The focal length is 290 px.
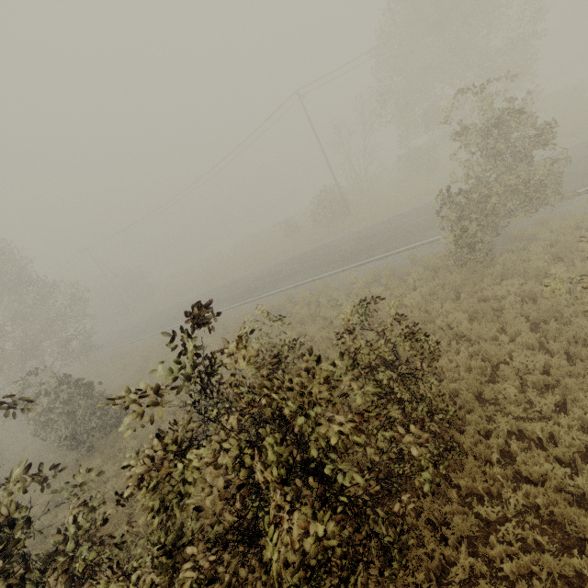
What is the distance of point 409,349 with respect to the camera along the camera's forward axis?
5301mm

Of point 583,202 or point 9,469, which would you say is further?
point 9,469

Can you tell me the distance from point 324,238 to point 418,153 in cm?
1219

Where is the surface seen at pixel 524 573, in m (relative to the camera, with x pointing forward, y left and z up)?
(4.66, -3.65, -4.43)

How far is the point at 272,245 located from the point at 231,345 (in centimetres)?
3415

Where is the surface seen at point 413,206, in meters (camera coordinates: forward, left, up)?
(22.83, -9.31, 6.81)

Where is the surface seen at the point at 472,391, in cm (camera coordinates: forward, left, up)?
(748, -454, -249)

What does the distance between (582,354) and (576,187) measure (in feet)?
33.8

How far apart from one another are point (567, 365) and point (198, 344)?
18.0 meters

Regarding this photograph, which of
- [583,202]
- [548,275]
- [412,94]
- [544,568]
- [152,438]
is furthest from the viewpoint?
[412,94]

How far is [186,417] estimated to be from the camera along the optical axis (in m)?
2.83

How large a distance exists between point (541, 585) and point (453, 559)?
1.15m

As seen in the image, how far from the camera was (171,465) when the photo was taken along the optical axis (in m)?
3.58

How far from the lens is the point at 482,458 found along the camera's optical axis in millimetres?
6246

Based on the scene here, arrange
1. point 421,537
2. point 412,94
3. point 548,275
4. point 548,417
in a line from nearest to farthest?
point 421,537, point 548,417, point 548,275, point 412,94

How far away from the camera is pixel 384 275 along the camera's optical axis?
15016 mm

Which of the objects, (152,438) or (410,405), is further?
(410,405)

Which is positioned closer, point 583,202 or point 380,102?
point 583,202

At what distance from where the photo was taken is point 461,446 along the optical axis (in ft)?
21.1

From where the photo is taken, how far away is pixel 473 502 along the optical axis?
5742mm
